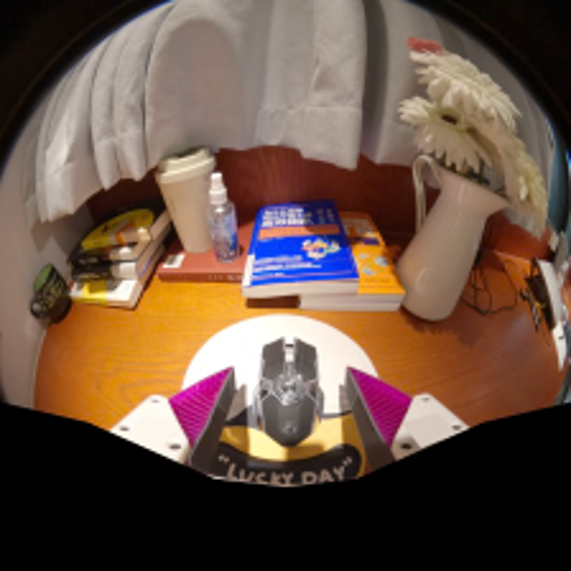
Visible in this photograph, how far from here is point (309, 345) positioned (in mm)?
248

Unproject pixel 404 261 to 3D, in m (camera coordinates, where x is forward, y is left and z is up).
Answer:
(0.302, -0.178, 0.035)

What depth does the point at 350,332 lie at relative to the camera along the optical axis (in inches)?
11.15

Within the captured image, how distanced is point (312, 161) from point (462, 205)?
10.50 inches

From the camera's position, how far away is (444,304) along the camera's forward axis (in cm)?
26.4

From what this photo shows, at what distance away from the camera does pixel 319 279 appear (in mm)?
272

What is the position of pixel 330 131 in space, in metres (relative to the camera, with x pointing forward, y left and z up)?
(0.188, -0.046, 0.159)

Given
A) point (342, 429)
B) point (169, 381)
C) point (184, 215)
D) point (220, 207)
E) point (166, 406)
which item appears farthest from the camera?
point (184, 215)

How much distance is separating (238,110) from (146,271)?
0.967ft

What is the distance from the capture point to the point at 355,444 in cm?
17.8

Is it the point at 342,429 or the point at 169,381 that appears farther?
the point at 169,381

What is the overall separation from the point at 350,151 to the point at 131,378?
0.380 m

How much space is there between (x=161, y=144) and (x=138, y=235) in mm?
149

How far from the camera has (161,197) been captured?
1.230 ft

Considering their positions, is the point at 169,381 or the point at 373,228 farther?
the point at 373,228

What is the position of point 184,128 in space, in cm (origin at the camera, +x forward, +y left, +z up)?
(22.1, 13.7, 21.1)

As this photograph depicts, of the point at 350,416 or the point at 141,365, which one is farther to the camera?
the point at 141,365

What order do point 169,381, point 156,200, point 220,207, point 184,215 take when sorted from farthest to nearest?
point 156,200, point 184,215, point 220,207, point 169,381

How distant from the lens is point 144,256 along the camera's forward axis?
31.2cm

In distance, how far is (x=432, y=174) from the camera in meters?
0.290

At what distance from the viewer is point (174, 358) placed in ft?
0.824

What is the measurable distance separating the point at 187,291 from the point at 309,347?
210 mm

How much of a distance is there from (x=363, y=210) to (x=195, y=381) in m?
0.423
